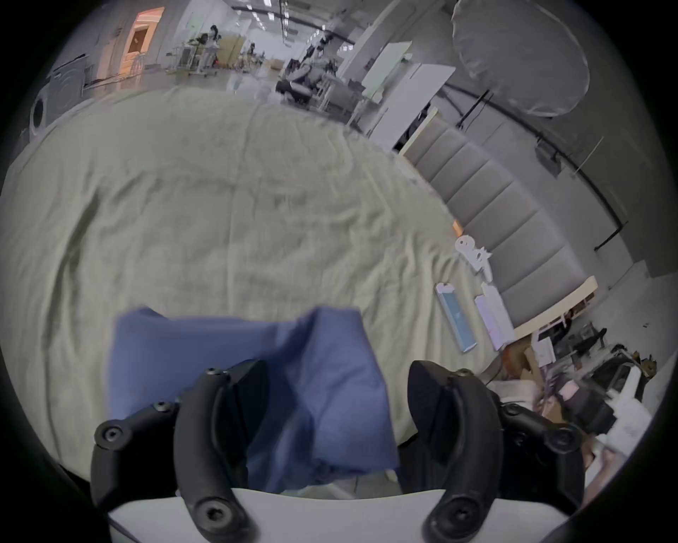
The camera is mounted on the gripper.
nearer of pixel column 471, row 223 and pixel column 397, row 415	pixel column 397, row 415
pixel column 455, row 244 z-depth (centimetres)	60
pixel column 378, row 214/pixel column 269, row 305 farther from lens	pixel column 378, row 214
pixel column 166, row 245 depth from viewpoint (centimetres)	16
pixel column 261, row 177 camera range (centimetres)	28
